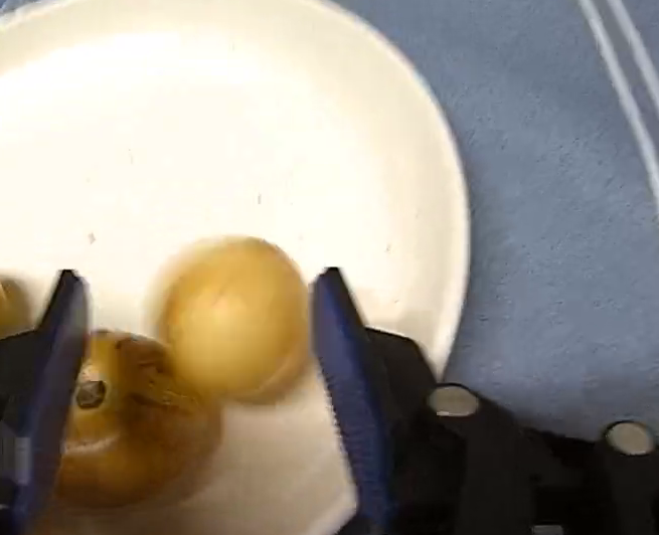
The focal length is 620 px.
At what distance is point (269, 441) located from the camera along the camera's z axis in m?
0.15

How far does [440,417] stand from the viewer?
3.27 inches

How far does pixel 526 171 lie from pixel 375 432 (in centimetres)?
13.0

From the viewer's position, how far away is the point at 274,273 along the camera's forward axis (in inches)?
5.84

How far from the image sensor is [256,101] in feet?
0.72

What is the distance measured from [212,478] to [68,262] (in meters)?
0.09

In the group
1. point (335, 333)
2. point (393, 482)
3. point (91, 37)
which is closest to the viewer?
point (393, 482)

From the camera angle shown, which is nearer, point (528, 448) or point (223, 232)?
point (528, 448)

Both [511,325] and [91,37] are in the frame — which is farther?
[91,37]

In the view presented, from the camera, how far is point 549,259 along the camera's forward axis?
0.566 feet

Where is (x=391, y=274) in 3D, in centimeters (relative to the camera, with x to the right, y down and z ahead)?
(1.7, 0.2, 16.6)

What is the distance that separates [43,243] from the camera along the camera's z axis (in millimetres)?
202

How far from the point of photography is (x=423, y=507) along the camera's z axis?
0.07 m

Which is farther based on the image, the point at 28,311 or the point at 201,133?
the point at 201,133

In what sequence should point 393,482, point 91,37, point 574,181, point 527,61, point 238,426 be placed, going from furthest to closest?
point 91,37
point 527,61
point 574,181
point 238,426
point 393,482

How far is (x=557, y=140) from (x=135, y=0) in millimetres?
177

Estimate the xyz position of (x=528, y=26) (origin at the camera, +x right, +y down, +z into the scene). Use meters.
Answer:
(0.080, -0.088, 0.219)

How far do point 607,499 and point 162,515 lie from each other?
11.0cm

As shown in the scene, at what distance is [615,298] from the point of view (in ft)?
0.53

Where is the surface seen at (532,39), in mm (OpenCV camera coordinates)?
(80, -81, 214)

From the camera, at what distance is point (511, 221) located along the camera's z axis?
0.18m

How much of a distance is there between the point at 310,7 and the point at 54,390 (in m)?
0.17

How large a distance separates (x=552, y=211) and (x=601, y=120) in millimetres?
41
